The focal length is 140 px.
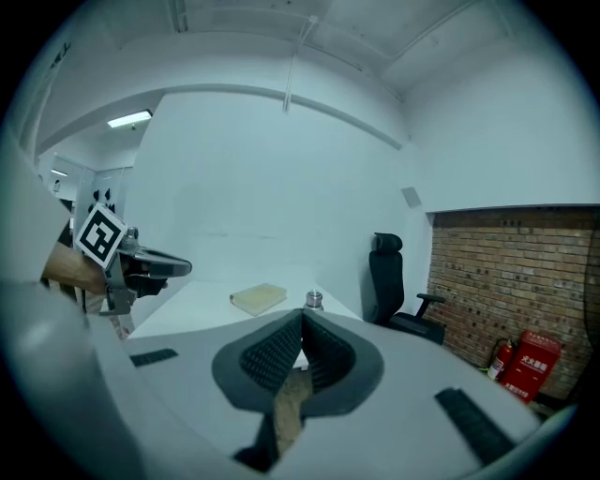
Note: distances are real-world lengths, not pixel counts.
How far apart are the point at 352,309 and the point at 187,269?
4.076ft

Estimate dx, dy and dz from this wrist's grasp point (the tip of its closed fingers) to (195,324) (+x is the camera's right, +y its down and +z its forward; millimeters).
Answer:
(-362, 244, 271)

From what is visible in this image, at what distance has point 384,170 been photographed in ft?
3.944

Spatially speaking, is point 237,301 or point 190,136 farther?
point 190,136

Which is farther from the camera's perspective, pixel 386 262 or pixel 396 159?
pixel 396 159

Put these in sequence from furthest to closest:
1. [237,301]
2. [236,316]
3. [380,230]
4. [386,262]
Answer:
[380,230], [386,262], [237,301], [236,316]

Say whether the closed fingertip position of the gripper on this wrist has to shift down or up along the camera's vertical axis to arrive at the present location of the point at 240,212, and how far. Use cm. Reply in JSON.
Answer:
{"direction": "up", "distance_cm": 21.8}

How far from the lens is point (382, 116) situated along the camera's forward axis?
1.125 metres

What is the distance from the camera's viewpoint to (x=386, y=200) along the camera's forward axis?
47.47 inches

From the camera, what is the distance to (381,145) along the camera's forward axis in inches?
47.07

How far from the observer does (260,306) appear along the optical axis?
525mm

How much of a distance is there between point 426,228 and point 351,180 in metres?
0.990

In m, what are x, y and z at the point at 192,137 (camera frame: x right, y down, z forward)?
(-0.747, -0.694, 0.698)

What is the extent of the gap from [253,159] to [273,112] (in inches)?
18.08

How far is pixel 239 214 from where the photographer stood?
828 mm

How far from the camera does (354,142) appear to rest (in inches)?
42.72

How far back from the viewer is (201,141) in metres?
0.720

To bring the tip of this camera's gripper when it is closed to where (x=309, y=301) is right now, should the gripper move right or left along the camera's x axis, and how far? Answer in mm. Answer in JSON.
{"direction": "right", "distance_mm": 31}

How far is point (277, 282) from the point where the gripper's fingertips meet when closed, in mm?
850

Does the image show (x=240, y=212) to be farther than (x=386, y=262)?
No

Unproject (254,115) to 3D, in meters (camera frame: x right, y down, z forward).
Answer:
(-0.350, -0.905, 0.818)

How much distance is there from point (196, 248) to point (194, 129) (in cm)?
82.8

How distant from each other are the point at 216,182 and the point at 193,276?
60.5 cm

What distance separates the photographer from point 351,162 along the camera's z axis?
1.070m

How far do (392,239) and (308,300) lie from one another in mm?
1011

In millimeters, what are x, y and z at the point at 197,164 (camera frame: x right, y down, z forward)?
(-673, -479, 727)

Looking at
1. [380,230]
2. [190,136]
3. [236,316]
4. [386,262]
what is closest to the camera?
[236,316]
